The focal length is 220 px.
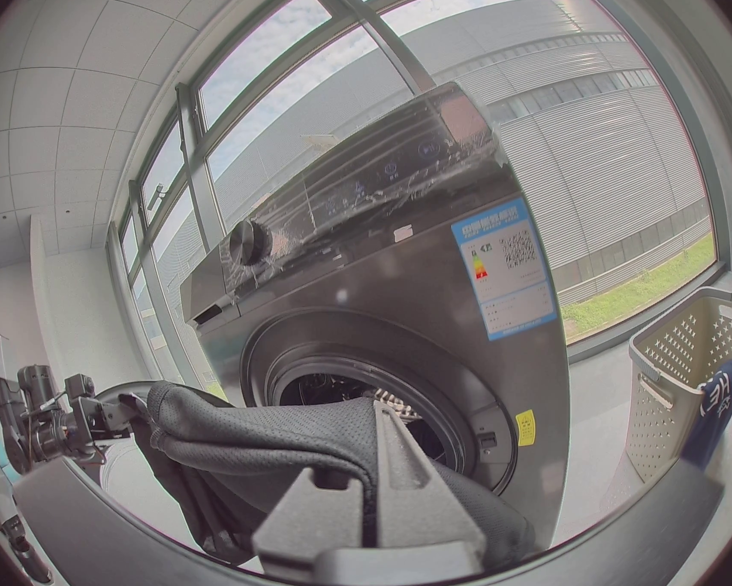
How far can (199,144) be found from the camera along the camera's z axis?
123.0 centimetres

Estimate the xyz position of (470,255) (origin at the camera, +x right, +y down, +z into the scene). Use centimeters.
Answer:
(9.0, -3.2, 18.0)

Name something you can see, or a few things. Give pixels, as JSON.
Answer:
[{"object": "blue garment", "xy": [716, 404]}]

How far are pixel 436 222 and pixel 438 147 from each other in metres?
0.064

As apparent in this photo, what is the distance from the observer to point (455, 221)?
178 mm

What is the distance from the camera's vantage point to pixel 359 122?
2.939 feet

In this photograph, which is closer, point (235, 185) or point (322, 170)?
point (322, 170)

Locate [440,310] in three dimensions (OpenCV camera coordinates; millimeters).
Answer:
(69, 16, 203)

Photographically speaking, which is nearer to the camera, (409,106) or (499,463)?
(409,106)

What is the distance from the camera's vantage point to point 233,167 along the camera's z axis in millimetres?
1235

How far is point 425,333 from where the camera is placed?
0.215 metres

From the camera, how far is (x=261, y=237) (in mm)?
258

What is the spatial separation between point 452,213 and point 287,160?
48.74 inches

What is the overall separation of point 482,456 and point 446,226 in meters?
0.282

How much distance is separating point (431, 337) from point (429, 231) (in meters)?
0.102

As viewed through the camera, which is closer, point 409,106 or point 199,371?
point 409,106

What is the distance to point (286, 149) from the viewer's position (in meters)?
1.070

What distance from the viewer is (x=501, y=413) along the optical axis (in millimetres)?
203
